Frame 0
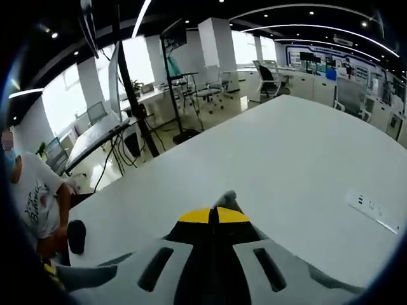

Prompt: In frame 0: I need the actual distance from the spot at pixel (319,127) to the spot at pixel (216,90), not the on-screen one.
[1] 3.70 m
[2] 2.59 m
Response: 2

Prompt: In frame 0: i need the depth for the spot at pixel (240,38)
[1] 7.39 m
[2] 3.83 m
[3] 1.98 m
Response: 2

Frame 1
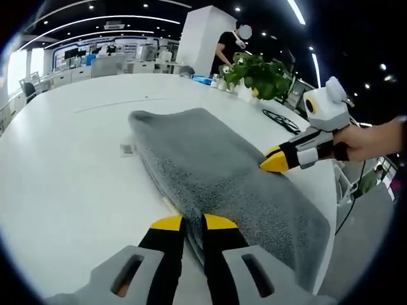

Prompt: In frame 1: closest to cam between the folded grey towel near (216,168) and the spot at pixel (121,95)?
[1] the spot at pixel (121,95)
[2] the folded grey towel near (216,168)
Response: 2

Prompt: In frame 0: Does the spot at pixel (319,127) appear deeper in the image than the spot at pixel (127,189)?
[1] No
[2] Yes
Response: 2

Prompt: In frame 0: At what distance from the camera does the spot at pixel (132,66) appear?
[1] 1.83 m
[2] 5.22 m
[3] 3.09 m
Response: 3

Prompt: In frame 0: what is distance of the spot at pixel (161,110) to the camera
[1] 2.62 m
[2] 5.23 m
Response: 1

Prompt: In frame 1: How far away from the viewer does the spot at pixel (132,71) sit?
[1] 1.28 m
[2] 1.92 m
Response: 2

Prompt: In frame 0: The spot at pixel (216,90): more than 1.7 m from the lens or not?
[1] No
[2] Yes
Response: 2

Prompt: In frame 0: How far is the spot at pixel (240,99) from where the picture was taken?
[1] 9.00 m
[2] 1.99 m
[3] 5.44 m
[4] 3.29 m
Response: 4

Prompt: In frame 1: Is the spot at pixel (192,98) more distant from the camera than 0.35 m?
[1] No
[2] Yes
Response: 2

